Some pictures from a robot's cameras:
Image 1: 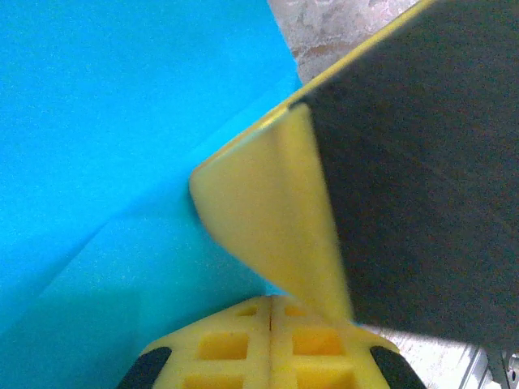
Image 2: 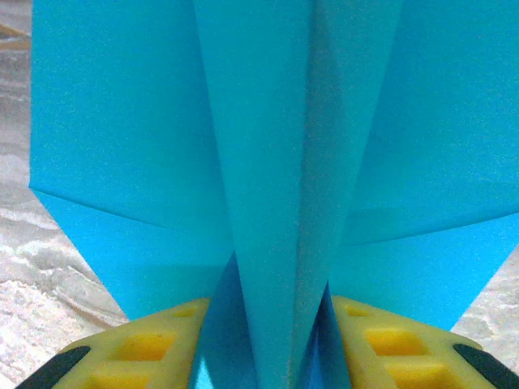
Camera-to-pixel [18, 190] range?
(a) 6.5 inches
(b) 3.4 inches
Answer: (b) 3.4 inches
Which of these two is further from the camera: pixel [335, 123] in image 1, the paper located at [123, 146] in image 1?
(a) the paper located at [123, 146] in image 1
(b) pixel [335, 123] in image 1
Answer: (a) the paper located at [123, 146] in image 1
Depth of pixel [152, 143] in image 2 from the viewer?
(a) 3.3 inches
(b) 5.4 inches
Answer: (a) 3.3 inches
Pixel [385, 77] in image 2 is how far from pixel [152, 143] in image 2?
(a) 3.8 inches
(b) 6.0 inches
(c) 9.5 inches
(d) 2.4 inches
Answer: (d) 2.4 inches
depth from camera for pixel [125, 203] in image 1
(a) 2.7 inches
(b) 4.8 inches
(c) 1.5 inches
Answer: (a) 2.7 inches
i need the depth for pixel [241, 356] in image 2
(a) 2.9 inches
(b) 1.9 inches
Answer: (a) 2.9 inches
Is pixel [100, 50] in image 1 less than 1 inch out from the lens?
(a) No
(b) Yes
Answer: (a) No
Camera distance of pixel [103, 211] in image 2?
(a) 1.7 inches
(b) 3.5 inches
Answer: (b) 3.5 inches
